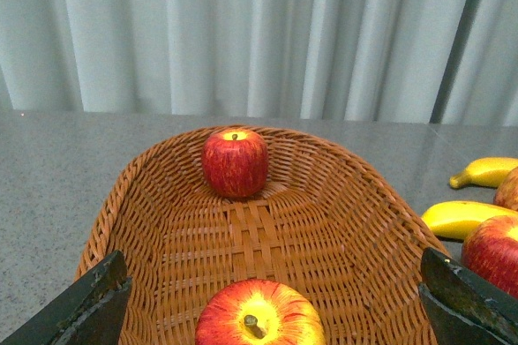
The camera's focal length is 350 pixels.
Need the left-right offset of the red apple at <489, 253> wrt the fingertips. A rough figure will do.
Right by 18 cm

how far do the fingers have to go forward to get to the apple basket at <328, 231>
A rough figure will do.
Approximately 19 cm

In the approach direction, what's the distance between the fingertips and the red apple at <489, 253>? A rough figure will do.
Approximately 12 cm

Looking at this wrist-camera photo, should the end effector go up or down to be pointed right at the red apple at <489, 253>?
Down

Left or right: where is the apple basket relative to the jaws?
Right

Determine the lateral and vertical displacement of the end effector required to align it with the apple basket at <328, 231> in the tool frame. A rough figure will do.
Right by 8 cm, down by 14 cm

